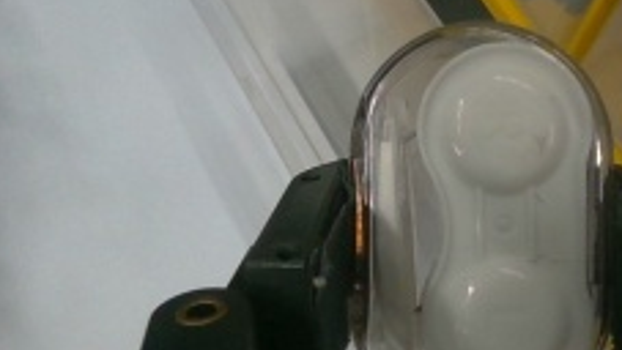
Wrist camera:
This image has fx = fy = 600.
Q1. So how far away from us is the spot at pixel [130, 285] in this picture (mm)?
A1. 320 millimetres

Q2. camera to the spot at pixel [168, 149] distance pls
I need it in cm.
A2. 34.0 centimetres

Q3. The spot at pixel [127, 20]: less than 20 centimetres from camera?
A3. no

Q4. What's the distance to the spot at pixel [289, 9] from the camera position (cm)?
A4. 30.3 centimetres

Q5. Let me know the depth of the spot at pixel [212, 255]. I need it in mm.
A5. 319 millimetres

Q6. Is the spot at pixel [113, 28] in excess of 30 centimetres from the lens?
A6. yes

